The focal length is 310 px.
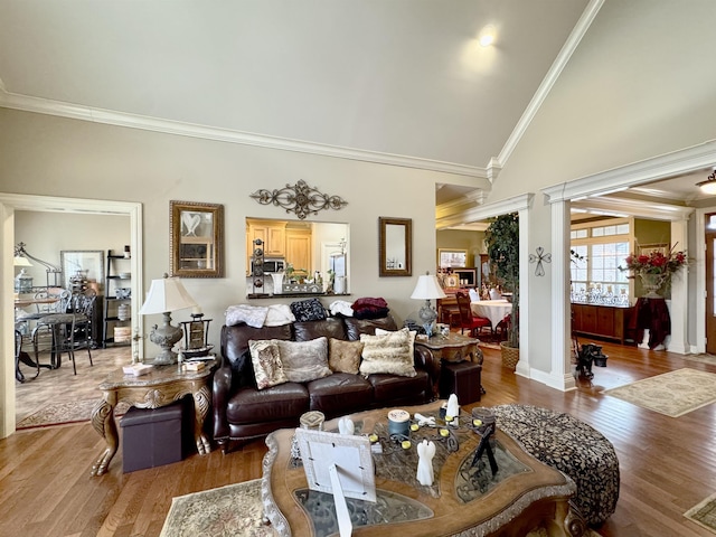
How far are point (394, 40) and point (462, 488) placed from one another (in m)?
3.56

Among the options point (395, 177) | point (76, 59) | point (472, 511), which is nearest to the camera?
point (472, 511)

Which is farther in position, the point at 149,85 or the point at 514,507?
the point at 149,85

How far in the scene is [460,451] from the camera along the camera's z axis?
1.64 m

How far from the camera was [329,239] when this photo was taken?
5.84 metres

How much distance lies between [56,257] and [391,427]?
7.15 m

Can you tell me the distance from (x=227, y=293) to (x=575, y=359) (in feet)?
17.0

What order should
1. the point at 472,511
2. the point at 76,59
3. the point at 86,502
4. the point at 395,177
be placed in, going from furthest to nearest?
the point at 395,177 → the point at 76,59 → the point at 86,502 → the point at 472,511

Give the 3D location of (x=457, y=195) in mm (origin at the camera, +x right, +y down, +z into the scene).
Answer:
(1696, -1255, 5242)

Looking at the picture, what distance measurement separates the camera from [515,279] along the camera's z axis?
15.0 ft

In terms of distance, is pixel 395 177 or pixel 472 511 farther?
pixel 395 177

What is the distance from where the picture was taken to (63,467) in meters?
2.30

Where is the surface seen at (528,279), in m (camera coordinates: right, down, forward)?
(2.31, 0.14, 4.15)

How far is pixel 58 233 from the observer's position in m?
5.75

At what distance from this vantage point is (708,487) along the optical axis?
6.72 ft

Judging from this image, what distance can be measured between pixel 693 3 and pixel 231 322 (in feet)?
16.5

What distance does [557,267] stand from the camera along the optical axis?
148 inches

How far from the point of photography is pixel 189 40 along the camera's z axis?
2.69 meters

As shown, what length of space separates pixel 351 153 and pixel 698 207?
6014 mm

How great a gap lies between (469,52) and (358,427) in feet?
12.1

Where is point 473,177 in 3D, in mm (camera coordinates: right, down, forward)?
(1767, -1392, 4672)

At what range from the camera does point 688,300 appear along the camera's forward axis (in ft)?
17.1
